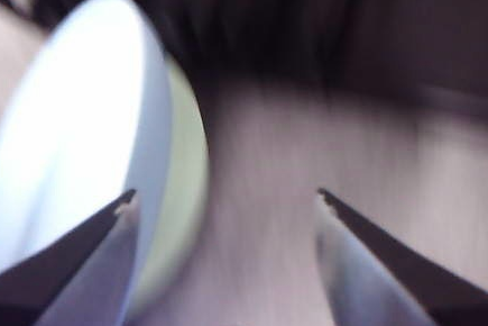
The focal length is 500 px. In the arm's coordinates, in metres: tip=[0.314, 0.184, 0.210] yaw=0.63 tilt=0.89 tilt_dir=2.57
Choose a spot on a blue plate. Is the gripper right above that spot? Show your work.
Blue plate: pixel (74, 174)
Where the gripper would land: (362, 282)
Error right in the picture ≈ -0.134 m
Error up in the picture ≈ 0.051 m
Picture right, in the arm's axes = (cos(yaw), sin(yaw)) = (cos(0.63), sin(0.63)) = (0.808, 0.589)
Picture up, in the arm's axes = (-sin(yaw), cos(yaw)) = (-0.589, 0.808)
Move = error right * picture right + error up * picture up = -0.134 * (0.808, 0.589) + 0.051 * (-0.589, 0.808) = (-0.138, -0.038) m
New position = tip + move = (0.314, 0.184) + (-0.138, -0.038) = (0.176, 0.146) m
Length of the move = sqrt((-0.138)^2 + (-0.038)^2) = 0.143 m
Lined up (within 0.02 m)? 0.143 >= 0.02, so no
